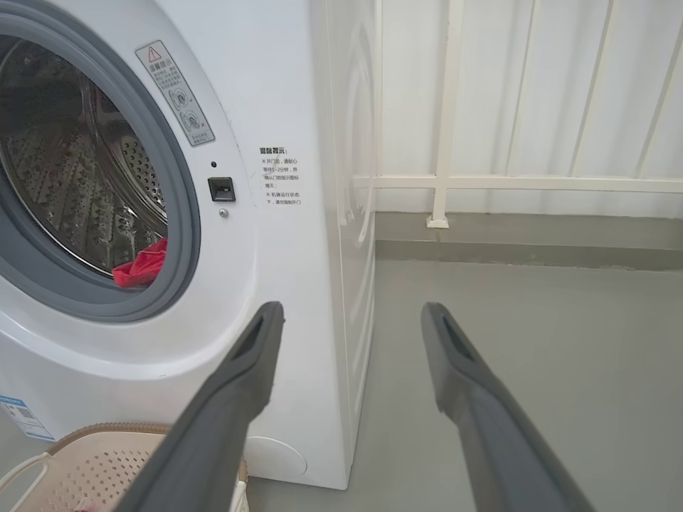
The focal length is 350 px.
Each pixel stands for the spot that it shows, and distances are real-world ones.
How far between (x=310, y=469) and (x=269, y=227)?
0.35m

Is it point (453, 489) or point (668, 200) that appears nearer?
point (453, 489)

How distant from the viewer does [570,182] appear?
39.07 inches

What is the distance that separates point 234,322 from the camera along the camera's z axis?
1.218ft

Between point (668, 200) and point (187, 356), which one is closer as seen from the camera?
point (187, 356)

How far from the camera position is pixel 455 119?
1011 mm

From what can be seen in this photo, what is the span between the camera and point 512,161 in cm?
102.1

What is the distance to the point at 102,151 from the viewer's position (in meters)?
0.64

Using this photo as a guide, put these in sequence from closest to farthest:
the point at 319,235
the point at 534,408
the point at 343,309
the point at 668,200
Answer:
the point at 319,235 → the point at 343,309 → the point at 534,408 → the point at 668,200

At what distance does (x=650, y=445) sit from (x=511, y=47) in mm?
938

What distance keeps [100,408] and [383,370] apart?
18.74 inches

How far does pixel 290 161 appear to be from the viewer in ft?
0.86

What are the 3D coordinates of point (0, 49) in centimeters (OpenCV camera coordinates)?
(-35.3, -21.4, 33.6)

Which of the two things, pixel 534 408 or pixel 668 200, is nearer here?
pixel 534 408

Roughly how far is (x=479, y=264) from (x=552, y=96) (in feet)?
1.68

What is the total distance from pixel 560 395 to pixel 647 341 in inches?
10.90

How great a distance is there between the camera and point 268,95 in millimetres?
243

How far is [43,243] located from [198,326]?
0.877 ft

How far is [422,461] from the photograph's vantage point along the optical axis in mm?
533

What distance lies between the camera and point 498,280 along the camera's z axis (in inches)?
37.43

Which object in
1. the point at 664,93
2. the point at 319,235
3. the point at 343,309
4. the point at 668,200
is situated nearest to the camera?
the point at 319,235

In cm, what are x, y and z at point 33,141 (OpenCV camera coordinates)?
(-46.0, -17.2, 50.0)

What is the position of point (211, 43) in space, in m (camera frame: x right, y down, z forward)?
(-0.088, -0.145, 0.232)
